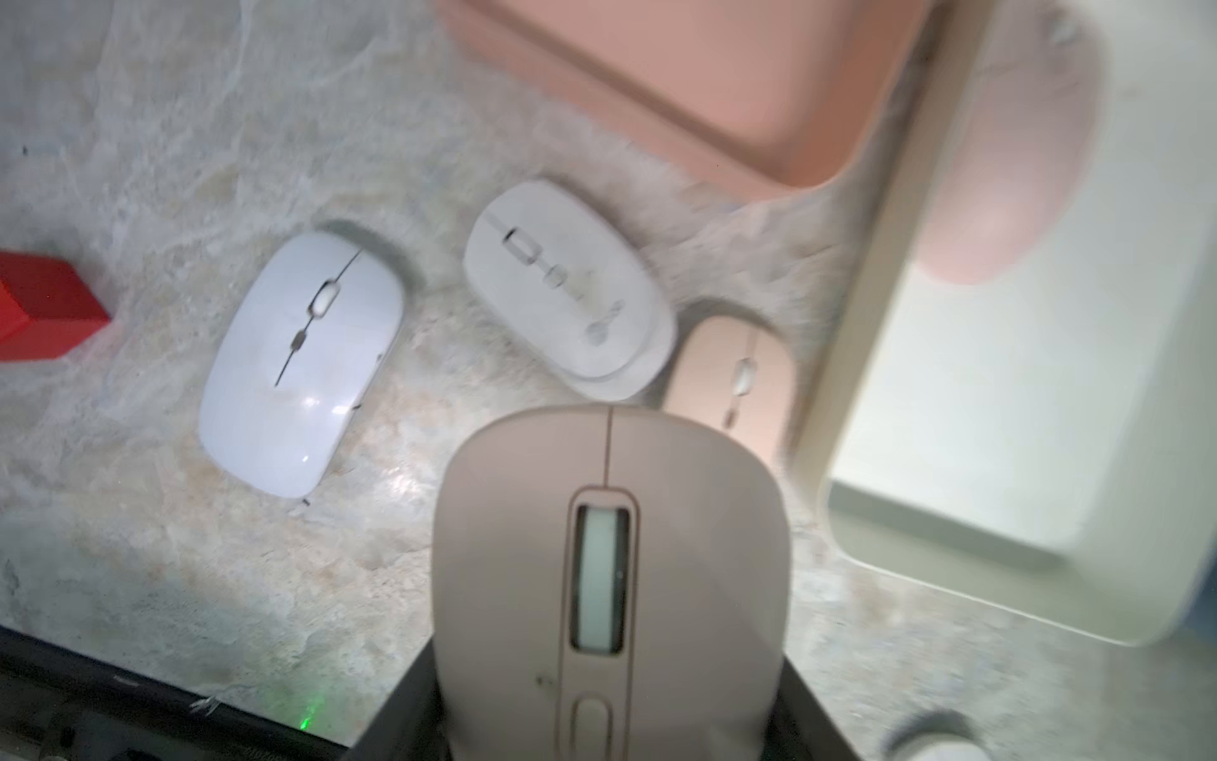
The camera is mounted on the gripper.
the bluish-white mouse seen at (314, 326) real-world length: 10.9 cm.
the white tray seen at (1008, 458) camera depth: 22.8 cm.
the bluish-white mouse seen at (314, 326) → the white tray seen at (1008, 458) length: 34.6 cm.
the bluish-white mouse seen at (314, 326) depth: 17.5 cm.
